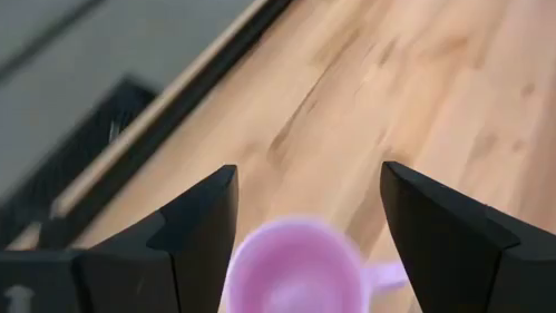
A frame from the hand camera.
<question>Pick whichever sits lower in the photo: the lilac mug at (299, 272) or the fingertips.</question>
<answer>the lilac mug at (299, 272)</answer>
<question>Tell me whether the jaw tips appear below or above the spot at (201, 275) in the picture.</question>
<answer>above</answer>
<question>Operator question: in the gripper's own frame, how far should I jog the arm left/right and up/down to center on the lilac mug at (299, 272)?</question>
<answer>0.7 centimeters right / 14.2 centimeters down</answer>
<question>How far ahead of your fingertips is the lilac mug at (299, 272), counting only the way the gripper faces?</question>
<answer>about 11.2 centimeters</answer>
